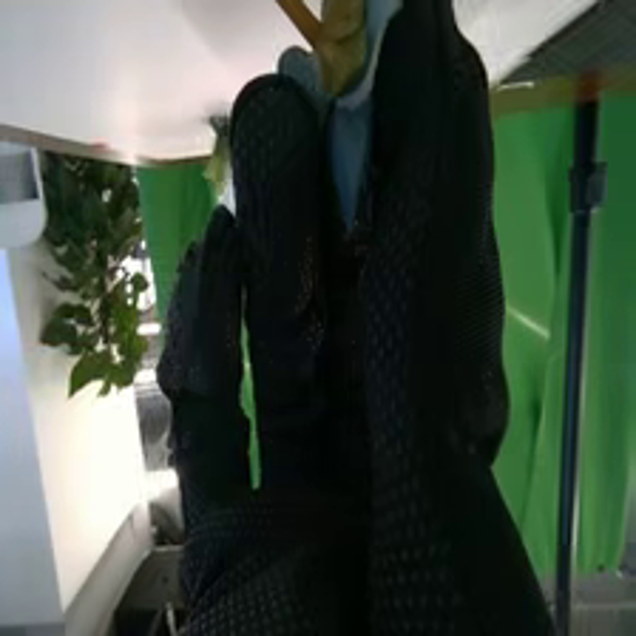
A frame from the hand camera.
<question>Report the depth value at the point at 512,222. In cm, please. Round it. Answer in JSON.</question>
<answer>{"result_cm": 119}</answer>
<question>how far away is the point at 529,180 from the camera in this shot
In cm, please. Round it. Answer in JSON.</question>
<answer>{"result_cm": 117}</answer>
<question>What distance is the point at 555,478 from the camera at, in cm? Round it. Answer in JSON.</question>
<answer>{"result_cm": 127}</answer>
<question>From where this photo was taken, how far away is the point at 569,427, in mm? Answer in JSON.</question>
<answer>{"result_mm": 426}</answer>
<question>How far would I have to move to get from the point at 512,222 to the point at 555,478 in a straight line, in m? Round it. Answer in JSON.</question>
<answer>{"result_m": 0.61}</answer>
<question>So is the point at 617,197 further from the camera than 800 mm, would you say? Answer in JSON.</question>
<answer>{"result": true}</answer>
